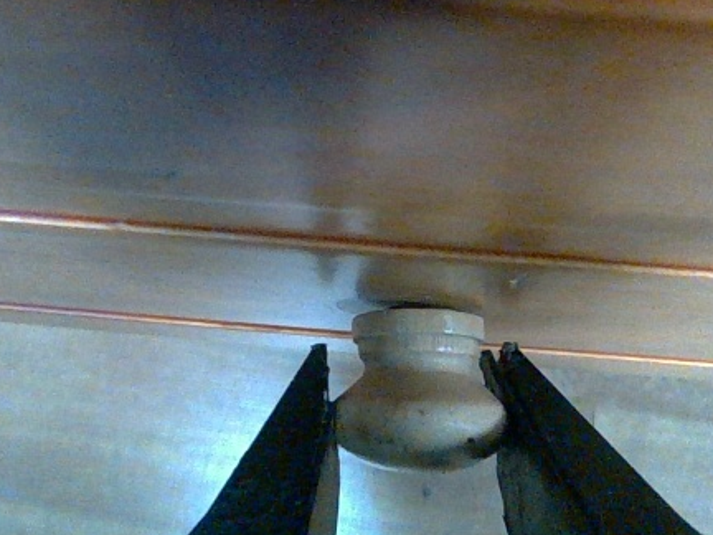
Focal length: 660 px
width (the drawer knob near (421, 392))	2 centimetres
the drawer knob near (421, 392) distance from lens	8 centimetres
